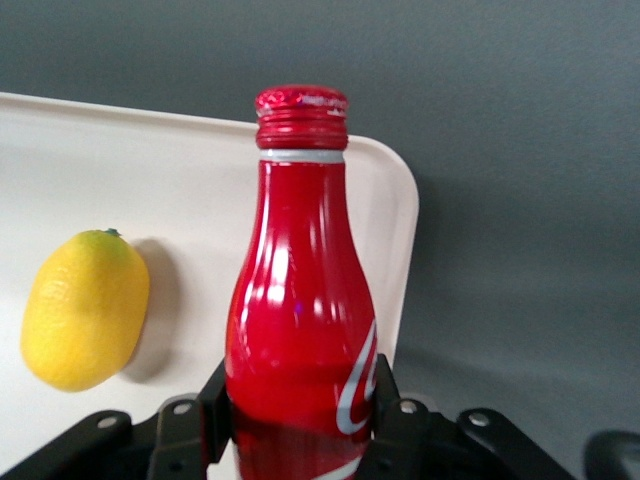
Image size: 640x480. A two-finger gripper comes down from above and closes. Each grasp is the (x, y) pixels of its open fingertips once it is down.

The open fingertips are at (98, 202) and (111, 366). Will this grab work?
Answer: No

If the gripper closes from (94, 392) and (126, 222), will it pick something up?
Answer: Yes

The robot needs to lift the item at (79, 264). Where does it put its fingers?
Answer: [[92, 218], [106, 395]]

